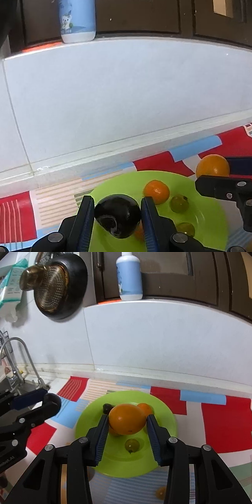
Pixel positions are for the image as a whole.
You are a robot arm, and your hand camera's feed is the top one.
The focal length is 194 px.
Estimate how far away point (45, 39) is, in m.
0.284
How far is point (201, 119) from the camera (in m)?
0.434
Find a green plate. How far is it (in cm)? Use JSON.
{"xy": [209, 229], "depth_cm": 23.5}
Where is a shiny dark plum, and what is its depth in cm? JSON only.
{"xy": [118, 216], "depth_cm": 11.2}
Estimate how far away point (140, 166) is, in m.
0.371
